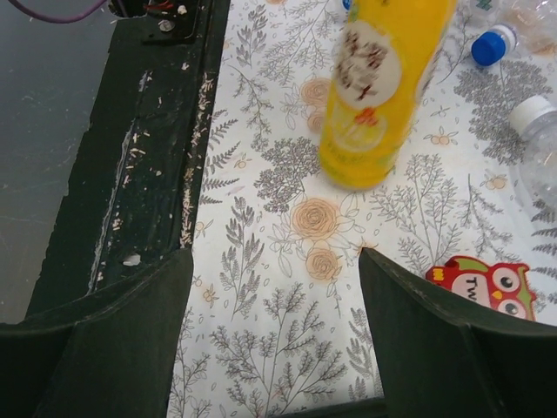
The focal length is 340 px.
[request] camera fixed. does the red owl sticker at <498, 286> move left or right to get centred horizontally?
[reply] Left
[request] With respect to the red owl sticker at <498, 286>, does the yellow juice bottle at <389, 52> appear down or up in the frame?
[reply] Up
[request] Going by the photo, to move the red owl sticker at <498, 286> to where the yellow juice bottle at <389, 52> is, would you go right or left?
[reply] Left
